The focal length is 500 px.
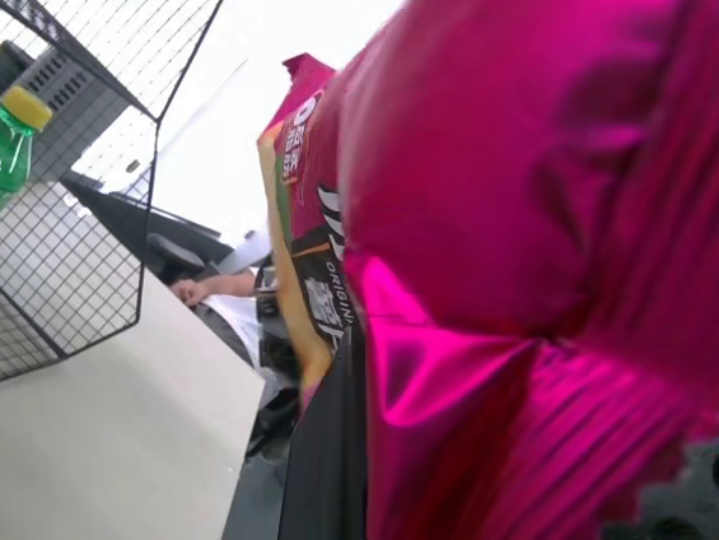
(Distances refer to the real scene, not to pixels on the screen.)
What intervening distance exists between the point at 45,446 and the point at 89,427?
48mm

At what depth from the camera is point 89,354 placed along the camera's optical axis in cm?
44.8

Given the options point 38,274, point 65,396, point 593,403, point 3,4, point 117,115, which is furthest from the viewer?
point 117,115

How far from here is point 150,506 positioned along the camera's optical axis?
35.6 centimetres

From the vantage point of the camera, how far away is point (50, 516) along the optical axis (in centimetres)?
28.4

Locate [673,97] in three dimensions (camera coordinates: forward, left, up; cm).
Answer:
(8.0, -5.0, 2.7)

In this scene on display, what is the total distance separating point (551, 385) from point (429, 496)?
21mm

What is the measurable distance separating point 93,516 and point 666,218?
0.359m

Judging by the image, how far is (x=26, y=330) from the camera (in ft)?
1.323

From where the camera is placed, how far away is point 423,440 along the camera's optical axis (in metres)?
0.066

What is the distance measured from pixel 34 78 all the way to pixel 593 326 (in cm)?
68.8

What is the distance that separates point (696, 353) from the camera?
0.069 meters

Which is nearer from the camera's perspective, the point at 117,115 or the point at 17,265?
the point at 17,265

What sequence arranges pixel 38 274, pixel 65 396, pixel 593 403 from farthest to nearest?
pixel 38 274 → pixel 65 396 → pixel 593 403

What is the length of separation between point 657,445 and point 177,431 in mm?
472

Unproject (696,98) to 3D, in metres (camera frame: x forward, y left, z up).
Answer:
(0.078, -0.052, 0.026)

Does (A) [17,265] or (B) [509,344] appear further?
(A) [17,265]

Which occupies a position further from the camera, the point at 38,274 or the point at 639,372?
the point at 38,274

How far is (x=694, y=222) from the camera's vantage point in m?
0.067

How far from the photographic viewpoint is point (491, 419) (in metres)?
0.065

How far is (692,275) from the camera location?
68mm

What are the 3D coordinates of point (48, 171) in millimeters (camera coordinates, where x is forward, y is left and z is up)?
(659, 420, 134)

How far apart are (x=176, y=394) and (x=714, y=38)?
0.529 m
